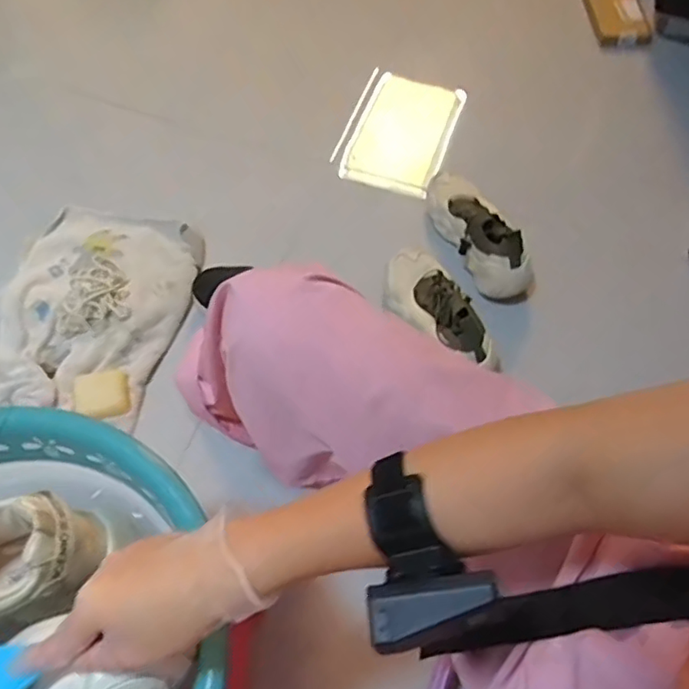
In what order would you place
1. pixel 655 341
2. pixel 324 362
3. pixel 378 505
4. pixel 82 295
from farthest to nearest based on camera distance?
pixel 655 341
pixel 82 295
pixel 324 362
pixel 378 505

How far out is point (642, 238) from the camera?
1.385 metres

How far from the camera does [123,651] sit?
0.361 metres

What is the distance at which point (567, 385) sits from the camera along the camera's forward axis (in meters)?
1.337

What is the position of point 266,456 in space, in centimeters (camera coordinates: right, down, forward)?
(-6.9, 10.0, 54.8)

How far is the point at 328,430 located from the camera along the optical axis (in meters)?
0.462

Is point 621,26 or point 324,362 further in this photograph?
point 621,26

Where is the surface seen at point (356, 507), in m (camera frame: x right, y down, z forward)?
(0.007, 0.091, 0.339)

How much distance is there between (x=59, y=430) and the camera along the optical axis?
520mm

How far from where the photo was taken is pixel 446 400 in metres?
0.435

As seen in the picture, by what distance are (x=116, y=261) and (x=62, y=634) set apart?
30.92 inches

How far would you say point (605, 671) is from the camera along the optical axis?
1.165 ft

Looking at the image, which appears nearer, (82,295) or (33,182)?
(82,295)

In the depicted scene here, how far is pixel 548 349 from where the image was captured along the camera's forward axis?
1.308 metres

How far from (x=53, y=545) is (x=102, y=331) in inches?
22.54

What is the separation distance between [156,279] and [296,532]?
2.513 ft

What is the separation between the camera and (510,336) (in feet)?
4.319

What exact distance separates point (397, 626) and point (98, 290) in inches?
31.85

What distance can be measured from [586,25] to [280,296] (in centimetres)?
129.8

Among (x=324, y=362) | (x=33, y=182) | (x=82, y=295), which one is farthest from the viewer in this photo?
(x=33, y=182)

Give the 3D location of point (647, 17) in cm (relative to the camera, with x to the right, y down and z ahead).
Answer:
(66.4, -71.5, 130.4)

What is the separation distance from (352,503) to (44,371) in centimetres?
73.2

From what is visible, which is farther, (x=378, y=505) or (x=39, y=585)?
(x=39, y=585)
